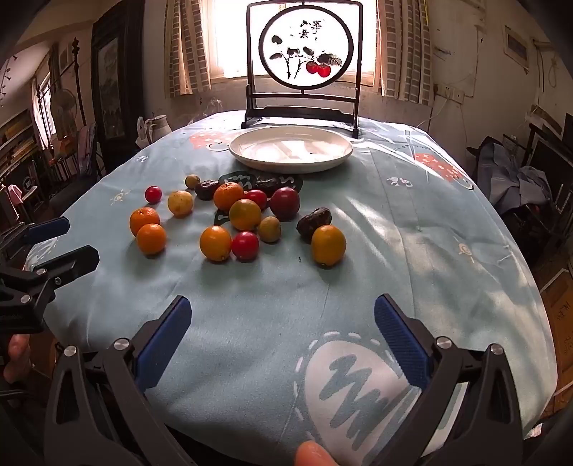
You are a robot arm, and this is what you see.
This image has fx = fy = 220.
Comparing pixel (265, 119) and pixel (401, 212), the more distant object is pixel (265, 119).
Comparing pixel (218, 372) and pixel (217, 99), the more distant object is pixel (217, 99).
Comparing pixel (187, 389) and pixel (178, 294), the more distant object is pixel (178, 294).
